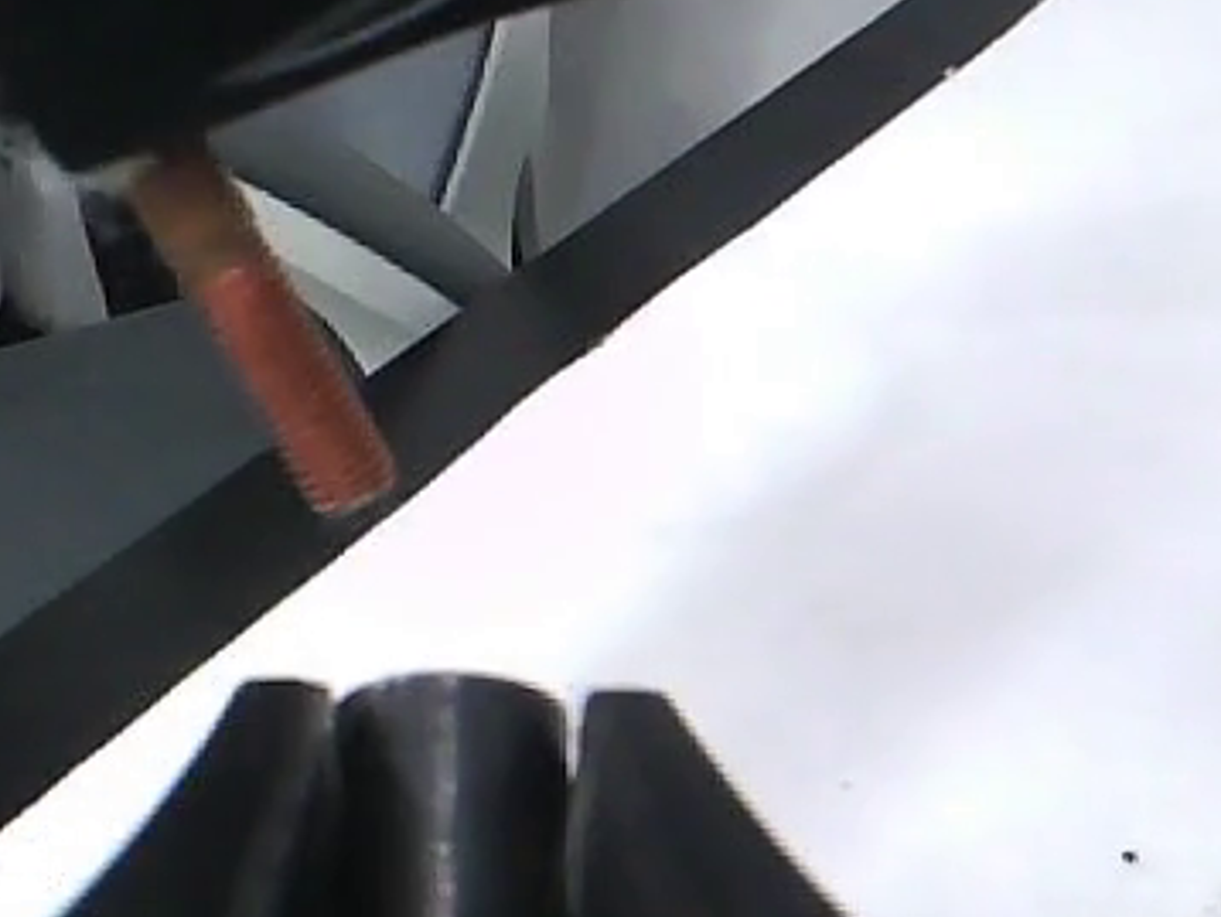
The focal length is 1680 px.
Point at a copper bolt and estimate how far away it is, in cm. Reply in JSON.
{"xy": [192, 206], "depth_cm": 14.8}
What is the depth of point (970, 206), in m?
0.566
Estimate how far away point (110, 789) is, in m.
0.412
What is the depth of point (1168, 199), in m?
0.553
